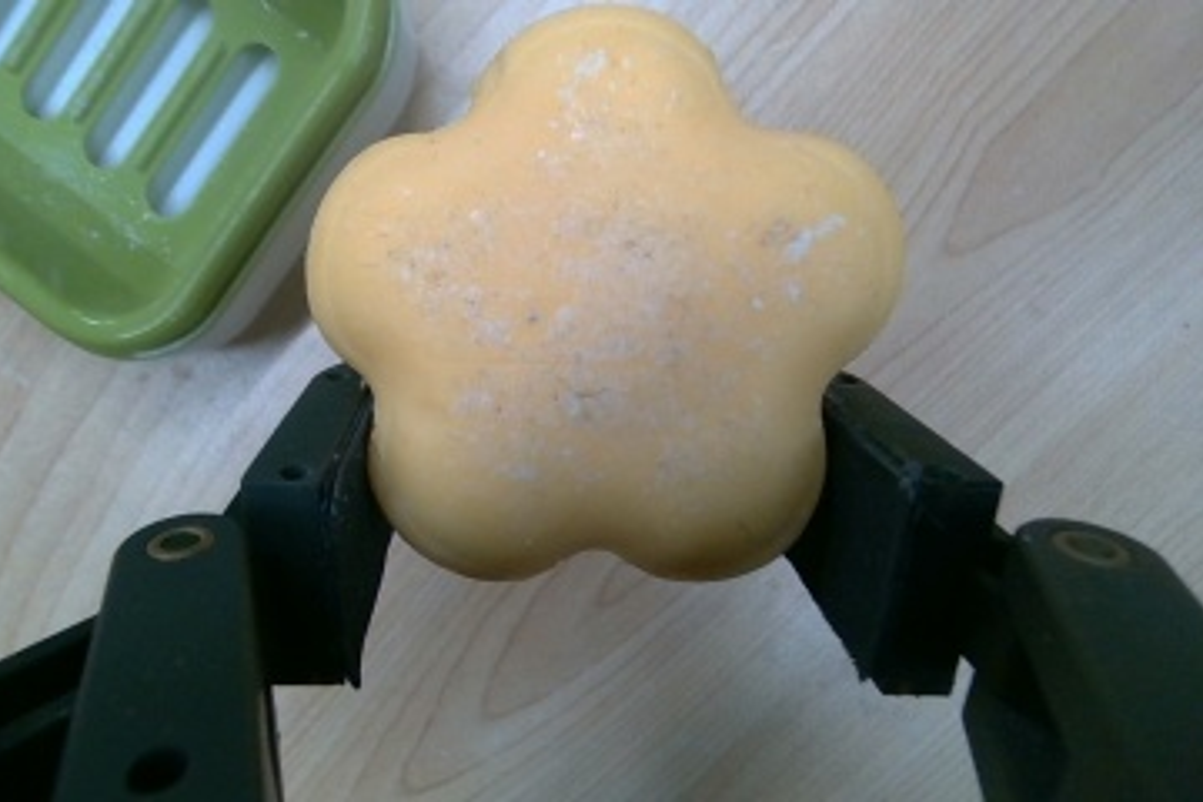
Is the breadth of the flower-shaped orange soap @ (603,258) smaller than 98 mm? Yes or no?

yes

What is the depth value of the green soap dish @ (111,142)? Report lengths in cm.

approximately 15.8 cm

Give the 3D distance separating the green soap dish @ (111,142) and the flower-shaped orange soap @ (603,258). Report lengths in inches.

approximately 5.4 in

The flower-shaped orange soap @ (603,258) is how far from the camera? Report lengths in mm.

approximately 71 mm

